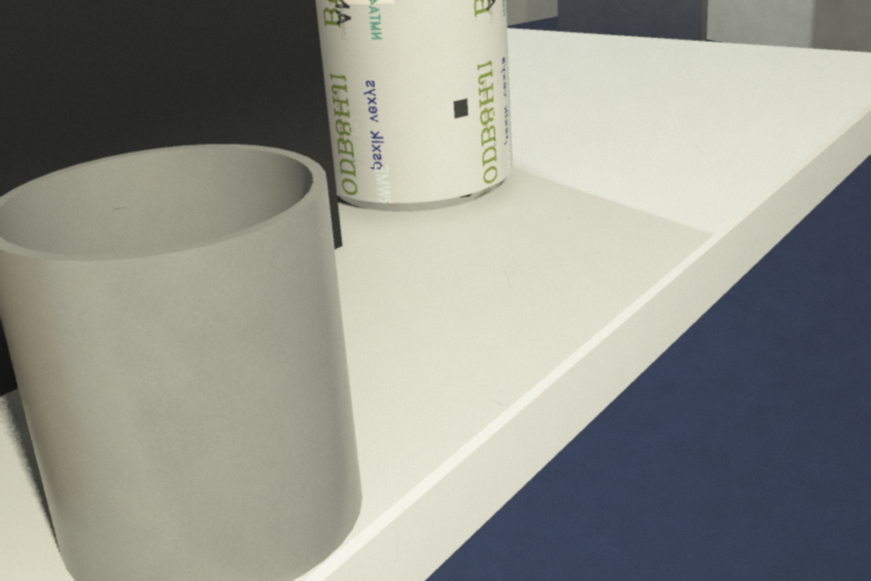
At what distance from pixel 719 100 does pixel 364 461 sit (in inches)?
14.99

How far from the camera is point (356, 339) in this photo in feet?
1.209

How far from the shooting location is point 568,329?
365 mm

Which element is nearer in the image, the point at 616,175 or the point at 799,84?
the point at 616,175

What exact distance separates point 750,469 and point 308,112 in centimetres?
122.6

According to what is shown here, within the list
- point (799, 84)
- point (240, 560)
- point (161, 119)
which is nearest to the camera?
point (240, 560)

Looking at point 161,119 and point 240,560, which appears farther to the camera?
point 161,119

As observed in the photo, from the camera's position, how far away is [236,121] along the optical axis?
15.46 inches

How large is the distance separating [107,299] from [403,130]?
253 millimetres

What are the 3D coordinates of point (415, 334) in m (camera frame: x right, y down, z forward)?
(-0.006, 0.015, 0.369)

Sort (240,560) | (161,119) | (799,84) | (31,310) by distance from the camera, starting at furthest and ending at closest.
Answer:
(799,84) → (161,119) → (240,560) → (31,310)

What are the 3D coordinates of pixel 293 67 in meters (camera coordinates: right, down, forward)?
(-0.052, -0.081, 0.406)

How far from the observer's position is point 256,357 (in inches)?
9.16

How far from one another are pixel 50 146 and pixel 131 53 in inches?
1.59

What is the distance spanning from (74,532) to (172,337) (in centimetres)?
6.1

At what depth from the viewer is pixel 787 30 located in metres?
3.598

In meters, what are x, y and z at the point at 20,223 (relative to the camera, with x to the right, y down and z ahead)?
(-0.097, -0.015, 0.258)

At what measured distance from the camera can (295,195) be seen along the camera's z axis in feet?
0.894

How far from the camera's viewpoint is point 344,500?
0.267 meters

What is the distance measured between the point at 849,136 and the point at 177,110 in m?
0.344

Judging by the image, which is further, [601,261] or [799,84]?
[799,84]

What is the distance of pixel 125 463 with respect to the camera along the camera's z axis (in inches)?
9.23

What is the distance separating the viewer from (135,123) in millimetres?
363
